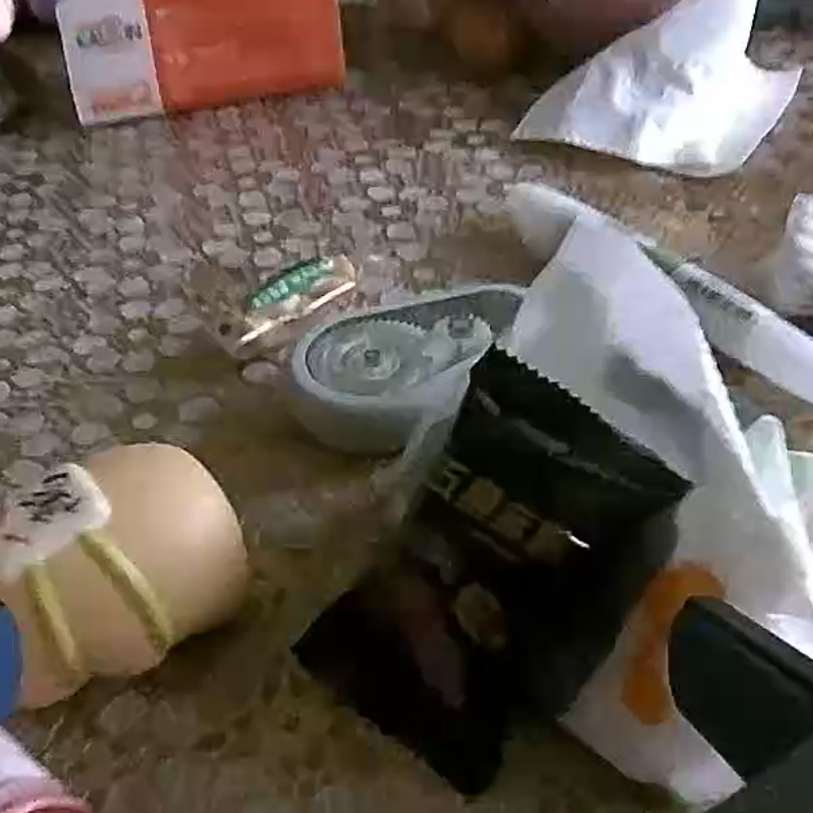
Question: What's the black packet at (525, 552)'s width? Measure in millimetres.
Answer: Around 49 millimetres, I'd say.

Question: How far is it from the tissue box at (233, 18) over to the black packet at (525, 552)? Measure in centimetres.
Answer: It comes to 32.5 centimetres.

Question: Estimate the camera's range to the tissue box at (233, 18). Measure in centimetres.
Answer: The tissue box at (233, 18) sits about 43.9 centimetres away.

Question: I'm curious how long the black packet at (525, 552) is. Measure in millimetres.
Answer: Approximately 78 millimetres.

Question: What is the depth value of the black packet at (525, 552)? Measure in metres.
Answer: 0.193 metres, roughly.

